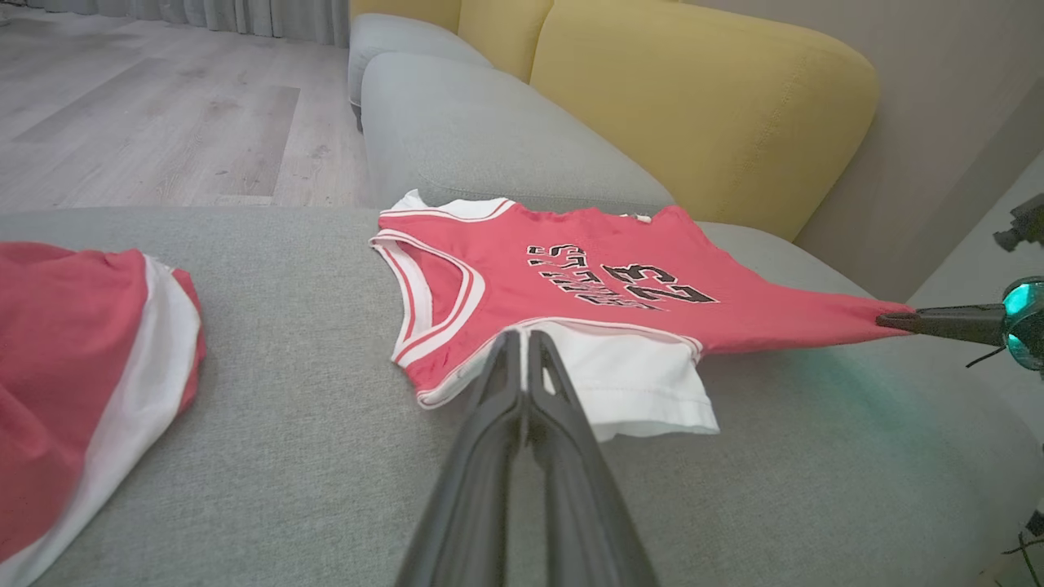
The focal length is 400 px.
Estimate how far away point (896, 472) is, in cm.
31.0
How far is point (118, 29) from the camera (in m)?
2.14
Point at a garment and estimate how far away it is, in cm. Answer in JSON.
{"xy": [502, 266], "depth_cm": 36.1}
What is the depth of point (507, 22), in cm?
167.8
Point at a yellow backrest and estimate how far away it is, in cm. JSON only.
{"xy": [730, 96], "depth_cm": 75.8}
